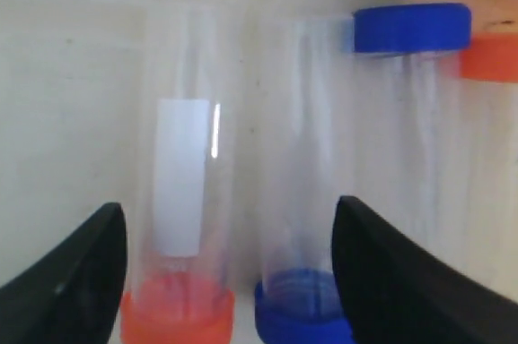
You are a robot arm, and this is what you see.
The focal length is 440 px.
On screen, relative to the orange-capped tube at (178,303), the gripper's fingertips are higher.
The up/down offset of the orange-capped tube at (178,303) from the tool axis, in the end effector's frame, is 2.4 centimeters down.
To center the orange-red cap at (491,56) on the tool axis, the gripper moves 8.2 centimeters right and 4.1 centimeters up.
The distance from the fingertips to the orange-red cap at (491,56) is 9.7 centimeters.
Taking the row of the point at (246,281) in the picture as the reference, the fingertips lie above it.
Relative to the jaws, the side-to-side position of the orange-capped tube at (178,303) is 1.4 centimeters left.
